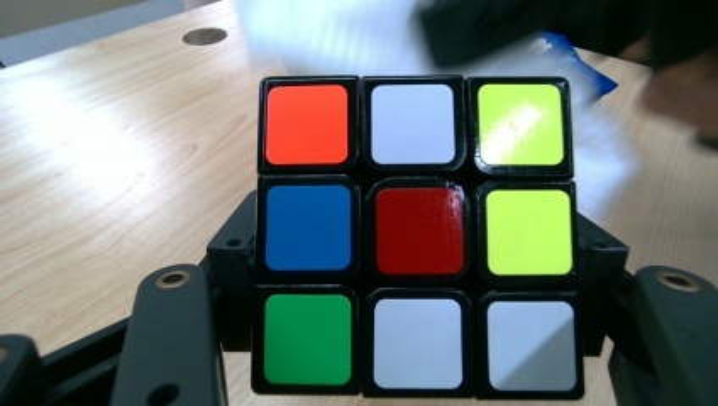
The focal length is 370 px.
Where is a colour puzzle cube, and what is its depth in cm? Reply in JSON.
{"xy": [417, 274], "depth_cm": 7.0}
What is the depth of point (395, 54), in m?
0.124
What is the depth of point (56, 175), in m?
0.253
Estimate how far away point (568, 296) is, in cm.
6.7
